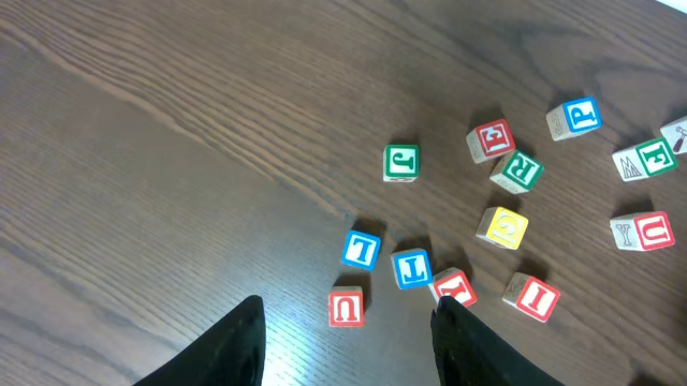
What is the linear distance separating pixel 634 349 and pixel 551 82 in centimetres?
26.9

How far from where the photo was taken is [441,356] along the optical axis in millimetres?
87

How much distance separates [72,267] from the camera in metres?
0.350

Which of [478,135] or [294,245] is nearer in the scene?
[478,135]

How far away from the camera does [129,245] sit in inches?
13.81

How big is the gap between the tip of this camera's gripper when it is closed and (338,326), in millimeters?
228

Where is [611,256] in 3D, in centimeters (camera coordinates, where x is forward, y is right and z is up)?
(33.3, 25.7, -6.1)

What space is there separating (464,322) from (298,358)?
0.297 metres

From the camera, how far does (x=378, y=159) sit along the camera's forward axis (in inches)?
13.84

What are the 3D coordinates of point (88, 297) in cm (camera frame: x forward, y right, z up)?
(34.7, -25.9, -10.4)

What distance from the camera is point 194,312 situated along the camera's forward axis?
1.121 feet

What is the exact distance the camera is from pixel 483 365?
6.2cm

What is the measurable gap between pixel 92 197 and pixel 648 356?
56.6 cm

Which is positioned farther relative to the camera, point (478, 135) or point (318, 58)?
point (318, 58)

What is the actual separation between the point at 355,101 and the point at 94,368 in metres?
0.371

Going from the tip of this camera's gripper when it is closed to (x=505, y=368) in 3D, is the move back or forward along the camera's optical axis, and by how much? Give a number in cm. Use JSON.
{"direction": "back", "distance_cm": 3.6}

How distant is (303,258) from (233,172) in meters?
0.113

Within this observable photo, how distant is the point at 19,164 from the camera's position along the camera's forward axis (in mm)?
364

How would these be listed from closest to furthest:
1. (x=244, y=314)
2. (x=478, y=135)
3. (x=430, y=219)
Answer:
(x=244, y=314)
(x=478, y=135)
(x=430, y=219)

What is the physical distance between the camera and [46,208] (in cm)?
35.8

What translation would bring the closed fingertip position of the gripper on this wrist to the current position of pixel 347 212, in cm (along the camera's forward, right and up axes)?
(25.2, 0.2, 1.5)

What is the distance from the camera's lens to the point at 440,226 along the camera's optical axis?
0.342m

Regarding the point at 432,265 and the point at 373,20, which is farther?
the point at 373,20

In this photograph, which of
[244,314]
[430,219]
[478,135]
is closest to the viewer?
[244,314]

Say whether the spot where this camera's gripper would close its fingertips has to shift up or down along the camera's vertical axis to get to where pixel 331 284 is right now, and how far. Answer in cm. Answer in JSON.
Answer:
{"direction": "down", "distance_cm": 5.5}

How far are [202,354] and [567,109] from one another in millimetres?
361

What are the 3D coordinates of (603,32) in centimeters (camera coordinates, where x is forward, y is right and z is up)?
(35.7, 26.7, 16.7)
